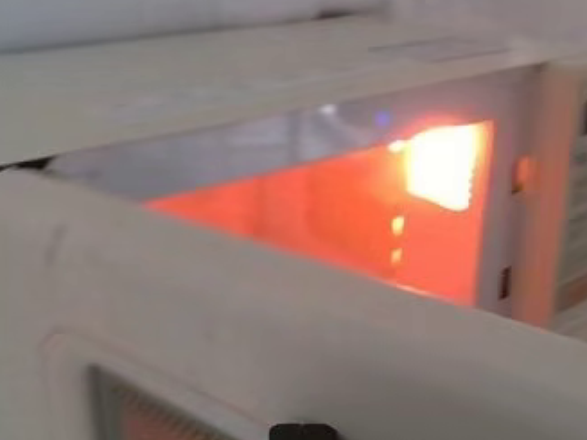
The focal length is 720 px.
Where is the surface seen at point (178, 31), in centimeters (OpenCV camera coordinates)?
(-9.5, -15.6, 58.0)

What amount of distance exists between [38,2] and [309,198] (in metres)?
0.27

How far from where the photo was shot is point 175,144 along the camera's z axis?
0.973ft

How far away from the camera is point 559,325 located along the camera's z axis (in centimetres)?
51.1

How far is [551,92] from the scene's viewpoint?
45.0 centimetres

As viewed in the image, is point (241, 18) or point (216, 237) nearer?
point (216, 237)

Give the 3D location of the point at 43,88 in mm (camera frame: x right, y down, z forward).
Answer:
(-138, -73, 386)

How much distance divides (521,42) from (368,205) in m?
0.17

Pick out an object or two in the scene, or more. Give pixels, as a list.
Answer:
- door (271, 354)

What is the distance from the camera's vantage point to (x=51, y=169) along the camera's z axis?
0.27 meters

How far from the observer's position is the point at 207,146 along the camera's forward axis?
30.7 centimetres

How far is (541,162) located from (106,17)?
33.8cm

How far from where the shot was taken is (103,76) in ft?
1.37

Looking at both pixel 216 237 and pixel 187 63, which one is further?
pixel 187 63

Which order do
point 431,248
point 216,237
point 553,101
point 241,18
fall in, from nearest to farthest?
point 216,237 < point 553,101 < point 431,248 < point 241,18

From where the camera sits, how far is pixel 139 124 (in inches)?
12.18

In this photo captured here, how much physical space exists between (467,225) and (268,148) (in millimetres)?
207

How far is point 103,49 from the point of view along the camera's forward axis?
0.52 metres
